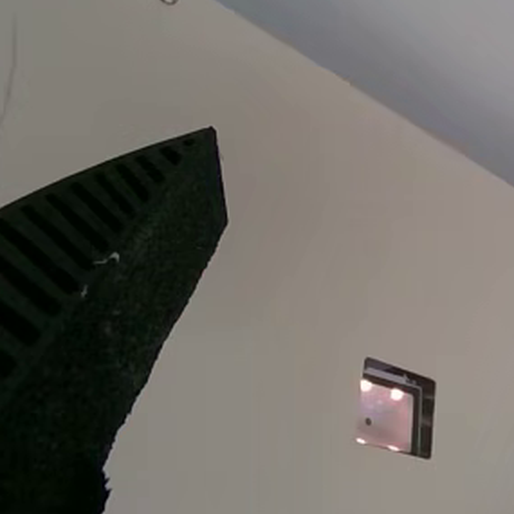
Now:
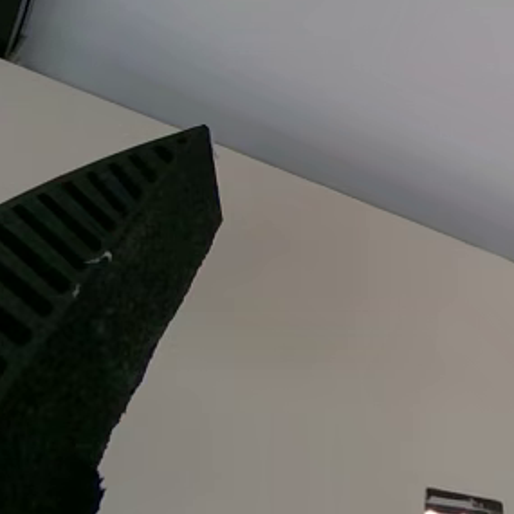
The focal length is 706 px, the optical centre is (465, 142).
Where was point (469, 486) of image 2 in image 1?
[405, 362]
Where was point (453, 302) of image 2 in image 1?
[410, 188]
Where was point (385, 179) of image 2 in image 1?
[355, 57]
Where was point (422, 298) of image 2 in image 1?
[381, 179]
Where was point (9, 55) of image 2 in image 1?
out of view
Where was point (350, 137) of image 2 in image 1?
[328, 6]
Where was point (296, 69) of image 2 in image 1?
out of view
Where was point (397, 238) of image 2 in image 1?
[362, 117]
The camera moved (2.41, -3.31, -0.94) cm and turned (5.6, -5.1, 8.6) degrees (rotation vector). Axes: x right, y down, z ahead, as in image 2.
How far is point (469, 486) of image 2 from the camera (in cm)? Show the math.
In image 1: (405, 362)
Lens distortion: small
Without the rotation = (405, 362) rotated by (-5.6, 5.1, -8.6) degrees = (507, 442)
Parallax in y = 442 − 486 = -44 px
Pixels from centre = 442 − 142 = 300 px
Depth = (focal length × move down − pixels from centre × move ahead) / parallax = (706 × (-3.31) − 300 × (-0.94)) / (-44) = (-2336.86 − (-282)) / (-44) = -2054.86 / (-44) = 46.7 cm
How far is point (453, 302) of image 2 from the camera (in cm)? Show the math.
In image 1: (410, 188)
Lens distortion: small
Without the rotation = (410, 188) rotated by (-5.6, 5.1, -8.6) degrees = (485, 261)
Parallax in y = 261 − 302 = -41 px
Pixels from centre = 261 − 142 = 119 px
Depth = (focal length × move down − pixels from centre × move ahead) / parallax = (706 × (-3.31) − 119 × (-0.94)) / (-41) = (-2336.86 − (-111.86)) / (-41) = -2225 / (-41) = 54.3 cm
